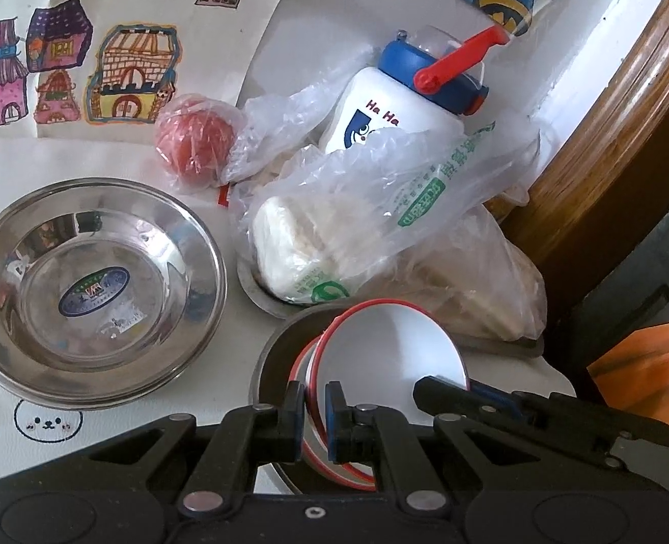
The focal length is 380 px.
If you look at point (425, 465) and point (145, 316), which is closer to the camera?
point (425, 465)

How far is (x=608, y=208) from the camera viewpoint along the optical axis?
372 millimetres

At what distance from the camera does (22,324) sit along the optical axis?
0.160 metres

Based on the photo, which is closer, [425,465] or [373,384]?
[425,465]

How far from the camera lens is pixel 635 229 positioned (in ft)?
1.431

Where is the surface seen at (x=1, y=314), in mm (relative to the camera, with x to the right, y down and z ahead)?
(-185, 20, 150)

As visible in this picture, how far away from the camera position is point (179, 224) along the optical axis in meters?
0.240

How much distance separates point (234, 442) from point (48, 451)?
14.6 centimetres

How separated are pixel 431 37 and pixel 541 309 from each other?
0.871 ft

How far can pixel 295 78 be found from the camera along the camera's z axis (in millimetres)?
329

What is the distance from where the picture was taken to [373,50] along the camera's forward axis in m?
0.316

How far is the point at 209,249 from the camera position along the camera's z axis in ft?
0.764

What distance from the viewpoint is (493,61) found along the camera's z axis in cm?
35.6

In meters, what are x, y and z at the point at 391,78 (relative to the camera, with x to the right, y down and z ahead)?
(0.049, -0.162, 0.286)

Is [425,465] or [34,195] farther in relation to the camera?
[34,195]

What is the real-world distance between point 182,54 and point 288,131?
0.124m

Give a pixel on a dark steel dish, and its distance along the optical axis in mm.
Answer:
(273, 356), 180 mm

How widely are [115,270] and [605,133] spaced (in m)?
0.492
